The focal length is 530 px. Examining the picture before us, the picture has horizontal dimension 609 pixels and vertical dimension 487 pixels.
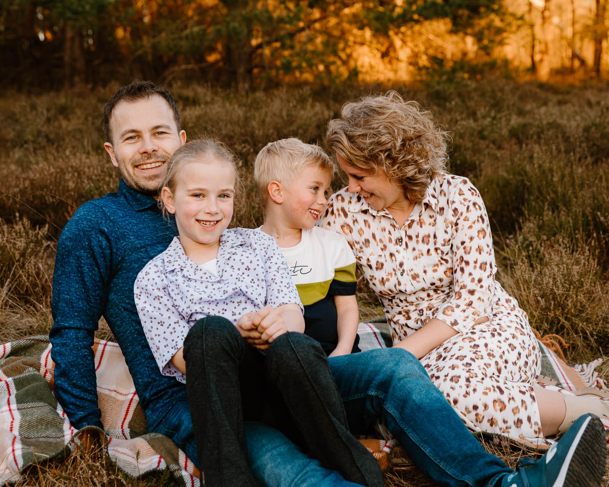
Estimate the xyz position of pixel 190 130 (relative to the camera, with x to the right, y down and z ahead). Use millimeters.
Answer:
(-1353, -1333, 6326)

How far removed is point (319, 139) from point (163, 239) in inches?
156

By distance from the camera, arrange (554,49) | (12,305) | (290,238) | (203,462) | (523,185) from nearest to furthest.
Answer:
(203,462) → (290,238) → (12,305) → (523,185) → (554,49)

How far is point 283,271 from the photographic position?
218cm

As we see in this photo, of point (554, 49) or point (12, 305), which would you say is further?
point (554, 49)

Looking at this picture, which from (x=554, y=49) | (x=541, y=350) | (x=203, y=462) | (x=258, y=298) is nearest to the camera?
(x=203, y=462)

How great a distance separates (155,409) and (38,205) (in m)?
3.44

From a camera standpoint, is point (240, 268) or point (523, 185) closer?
point (240, 268)

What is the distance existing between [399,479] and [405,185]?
4.08 ft

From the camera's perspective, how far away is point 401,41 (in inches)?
372

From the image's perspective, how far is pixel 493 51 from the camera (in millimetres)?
9740

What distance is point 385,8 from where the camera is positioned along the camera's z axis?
7.94 m

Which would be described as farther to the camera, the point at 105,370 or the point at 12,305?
the point at 12,305

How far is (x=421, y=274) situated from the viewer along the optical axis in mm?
2511

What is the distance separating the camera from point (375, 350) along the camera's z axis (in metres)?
2.06

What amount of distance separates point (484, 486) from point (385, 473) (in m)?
0.51

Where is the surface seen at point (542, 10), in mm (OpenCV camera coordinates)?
(6112, -5976, 13747)

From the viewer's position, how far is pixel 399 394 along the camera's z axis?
190 cm

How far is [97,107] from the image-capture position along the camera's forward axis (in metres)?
8.35

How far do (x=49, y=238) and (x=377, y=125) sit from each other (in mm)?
3468

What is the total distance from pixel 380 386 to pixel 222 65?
905cm

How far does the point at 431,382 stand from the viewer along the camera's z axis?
193 centimetres

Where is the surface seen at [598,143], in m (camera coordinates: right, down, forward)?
(3.26, -1.11, 5.94)
